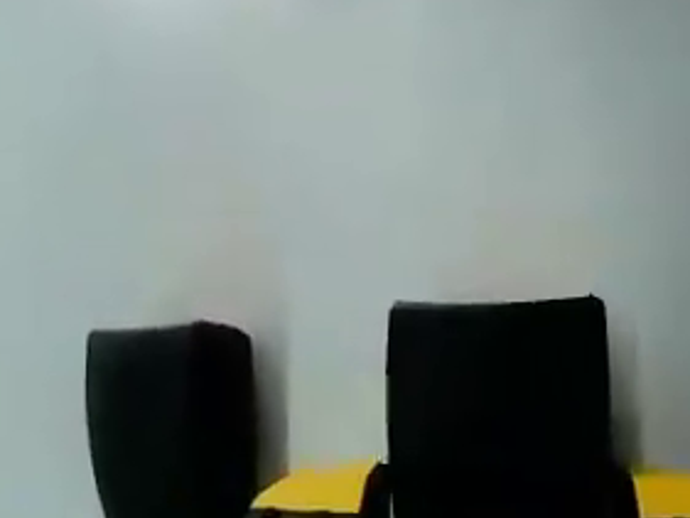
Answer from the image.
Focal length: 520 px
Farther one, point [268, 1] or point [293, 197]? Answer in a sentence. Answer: Between point [268, 1] and point [293, 197], the more distant from the lens is point [268, 1].
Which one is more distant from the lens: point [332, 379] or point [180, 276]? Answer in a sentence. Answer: Of point [332, 379] and point [180, 276], the one sitting further away is point [180, 276].
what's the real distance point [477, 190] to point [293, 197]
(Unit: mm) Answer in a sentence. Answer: Point [477, 190] and point [293, 197] sit about 62 mm from each other.
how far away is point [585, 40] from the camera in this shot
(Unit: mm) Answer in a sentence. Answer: In this image, the depth of point [585, 40] is roughly 156 mm.
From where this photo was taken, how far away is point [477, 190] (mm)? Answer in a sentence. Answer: The z-distance from the camera to point [477, 190] is 152 mm.
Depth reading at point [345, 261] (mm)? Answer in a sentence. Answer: Point [345, 261] sits 160 mm from the camera.
